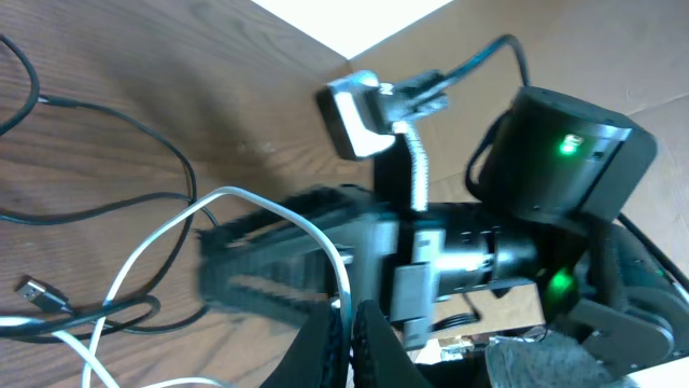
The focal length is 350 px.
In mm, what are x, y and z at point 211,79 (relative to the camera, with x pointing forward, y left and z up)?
(503, 197, 166)

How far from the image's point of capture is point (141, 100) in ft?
1.290

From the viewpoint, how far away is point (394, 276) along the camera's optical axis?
6.07 inches

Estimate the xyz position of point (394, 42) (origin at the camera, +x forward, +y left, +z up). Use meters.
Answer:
(0.949, -0.128, 0.413)

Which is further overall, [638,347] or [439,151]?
[439,151]

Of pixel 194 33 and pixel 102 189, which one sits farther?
pixel 194 33

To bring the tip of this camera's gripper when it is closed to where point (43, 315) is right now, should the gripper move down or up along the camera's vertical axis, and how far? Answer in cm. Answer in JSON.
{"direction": "down", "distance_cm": 5.8}

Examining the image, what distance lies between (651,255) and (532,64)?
70.6 centimetres

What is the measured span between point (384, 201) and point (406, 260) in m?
0.037

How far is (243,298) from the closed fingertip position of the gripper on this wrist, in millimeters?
70

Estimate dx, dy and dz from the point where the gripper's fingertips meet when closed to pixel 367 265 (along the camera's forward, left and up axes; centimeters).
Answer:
(5.6, -1.0, 0.3)

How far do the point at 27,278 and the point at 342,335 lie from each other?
0.303 m

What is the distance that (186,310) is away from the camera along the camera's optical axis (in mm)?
363

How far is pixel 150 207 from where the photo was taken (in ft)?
1.190

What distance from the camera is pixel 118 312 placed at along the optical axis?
30.7 centimetres

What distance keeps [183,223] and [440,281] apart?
0.310 metres

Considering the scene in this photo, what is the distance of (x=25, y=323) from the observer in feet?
0.831

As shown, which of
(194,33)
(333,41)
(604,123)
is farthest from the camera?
(333,41)

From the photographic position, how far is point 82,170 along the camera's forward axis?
0.318 m

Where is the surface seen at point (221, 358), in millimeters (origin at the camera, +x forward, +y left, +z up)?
(378, 138, -178)

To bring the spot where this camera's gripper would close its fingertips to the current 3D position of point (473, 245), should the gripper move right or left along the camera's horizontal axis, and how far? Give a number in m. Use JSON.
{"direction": "right", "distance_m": 0.070}

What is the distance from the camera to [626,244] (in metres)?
0.207

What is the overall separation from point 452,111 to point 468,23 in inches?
8.51

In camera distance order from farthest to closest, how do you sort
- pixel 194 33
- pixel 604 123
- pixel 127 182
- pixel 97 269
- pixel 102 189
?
pixel 194 33
pixel 127 182
pixel 102 189
pixel 97 269
pixel 604 123

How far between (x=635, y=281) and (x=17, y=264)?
410 mm

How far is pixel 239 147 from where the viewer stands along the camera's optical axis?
0.509 meters

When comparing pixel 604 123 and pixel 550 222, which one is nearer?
pixel 604 123
